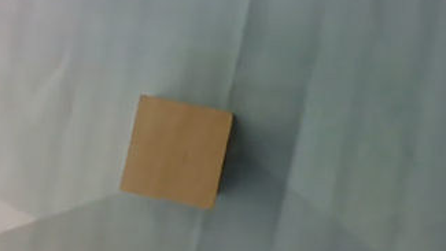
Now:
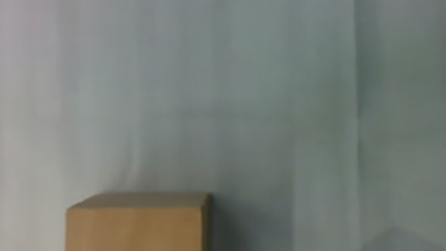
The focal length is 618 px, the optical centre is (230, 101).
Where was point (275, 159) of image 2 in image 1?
[167, 84]
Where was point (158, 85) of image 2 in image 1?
[94, 9]
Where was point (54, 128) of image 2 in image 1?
[9, 22]
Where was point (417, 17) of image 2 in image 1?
[297, 6]
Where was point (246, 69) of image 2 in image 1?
[162, 13]
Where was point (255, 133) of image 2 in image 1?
[158, 62]
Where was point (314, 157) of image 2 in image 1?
[197, 90]
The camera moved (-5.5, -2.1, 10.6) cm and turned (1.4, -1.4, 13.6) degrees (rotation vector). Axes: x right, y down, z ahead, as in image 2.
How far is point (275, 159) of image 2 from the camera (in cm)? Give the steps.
In image 1: (167, 84)
Lens distortion: small
Without the rotation = (167, 84) rotated by (-1.4, 1.4, -13.6) degrees = (182, 112)
Parallax in x = 182 - 275 = -93 px
Pixels from centre = 182 - 230 = -48 px
Depth = (focal length × move right - pixels from centre × move ahead) / parallax = (618 × (-5.5) - (-48) × 10.6) / (-93) = (-3399 - (-508.8)) / (-93) = -2890.2 / (-93) = 31.1 cm
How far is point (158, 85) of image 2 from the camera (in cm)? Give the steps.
In image 1: (94, 9)
Lens distortion: small
Without the rotation = (94, 9) rotated by (-1.4, 1.4, -13.6) degrees = (94, 57)
Parallax in x = 94 - 158 = -64 px
Pixels from centre = 94 - 230 = -136 px
Depth = (focal length × move right - pixels from centre × move ahead) / parallax = (618 × (-5.5) - (-136) × 10.6) / (-64) = (-3399 - (-1441.6)) / (-64) = -1957.4 / (-64) = 30.6 cm
